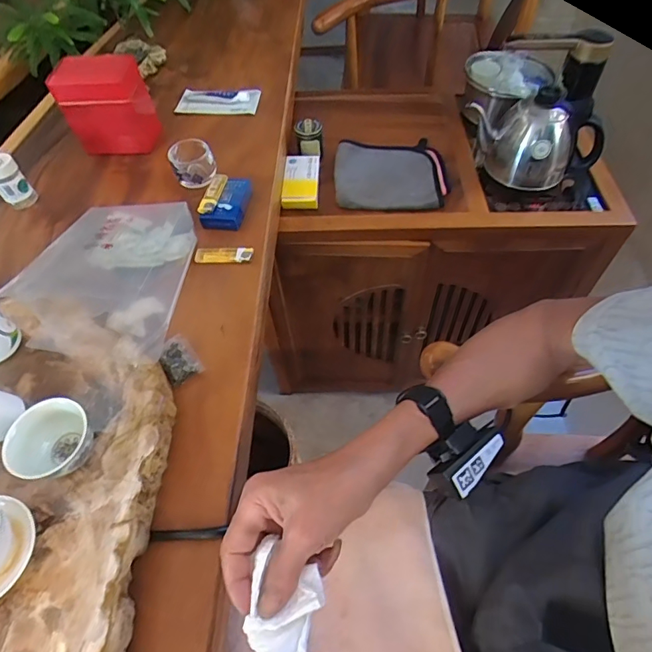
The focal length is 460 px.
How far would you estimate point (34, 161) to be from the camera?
2.338 feet

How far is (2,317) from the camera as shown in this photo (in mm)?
485

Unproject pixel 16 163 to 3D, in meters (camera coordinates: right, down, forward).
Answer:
(-0.457, -0.240, 0.682)

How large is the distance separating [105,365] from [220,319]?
0.140 meters

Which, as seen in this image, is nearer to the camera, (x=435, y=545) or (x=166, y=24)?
(x=435, y=545)

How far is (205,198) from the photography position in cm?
65.0

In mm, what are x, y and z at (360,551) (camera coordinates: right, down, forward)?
(38, 249, 510)

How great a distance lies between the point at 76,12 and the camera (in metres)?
0.955

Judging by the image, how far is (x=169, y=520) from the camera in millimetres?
438

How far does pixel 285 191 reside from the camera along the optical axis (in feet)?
2.523

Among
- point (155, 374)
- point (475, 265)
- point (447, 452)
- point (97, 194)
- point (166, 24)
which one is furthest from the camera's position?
point (166, 24)

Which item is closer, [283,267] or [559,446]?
[559,446]

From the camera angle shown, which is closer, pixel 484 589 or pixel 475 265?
pixel 484 589

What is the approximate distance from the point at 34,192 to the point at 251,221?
0.345 m

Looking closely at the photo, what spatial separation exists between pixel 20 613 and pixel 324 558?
0.832 feet

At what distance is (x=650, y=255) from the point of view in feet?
4.779

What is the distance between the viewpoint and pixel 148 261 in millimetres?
601

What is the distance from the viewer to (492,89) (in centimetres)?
94.8

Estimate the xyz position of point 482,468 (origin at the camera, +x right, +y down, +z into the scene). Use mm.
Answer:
(129, 118, 382)

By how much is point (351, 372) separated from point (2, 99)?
3.082 feet

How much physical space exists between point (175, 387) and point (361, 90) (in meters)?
0.847

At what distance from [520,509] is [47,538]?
47.2cm

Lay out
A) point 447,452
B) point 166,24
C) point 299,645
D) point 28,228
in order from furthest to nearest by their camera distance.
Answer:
point 166,24
point 28,228
point 447,452
point 299,645
